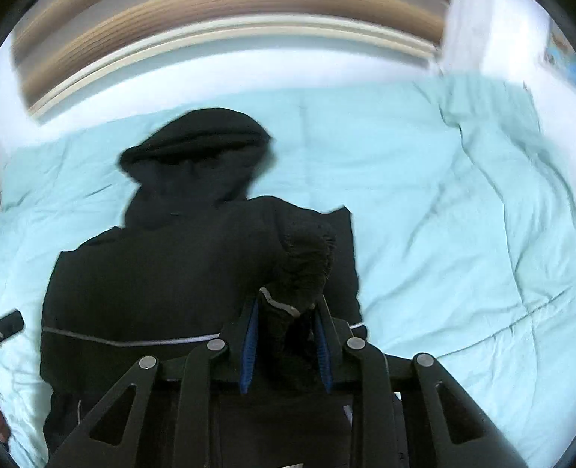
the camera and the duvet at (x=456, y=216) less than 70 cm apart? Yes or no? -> Yes.
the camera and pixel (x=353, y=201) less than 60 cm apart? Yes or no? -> Yes.
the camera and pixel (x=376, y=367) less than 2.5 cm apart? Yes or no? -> No.
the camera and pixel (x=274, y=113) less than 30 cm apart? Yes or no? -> No.
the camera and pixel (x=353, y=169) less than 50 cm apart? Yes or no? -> Yes.
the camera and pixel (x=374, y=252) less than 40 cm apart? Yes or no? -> Yes.
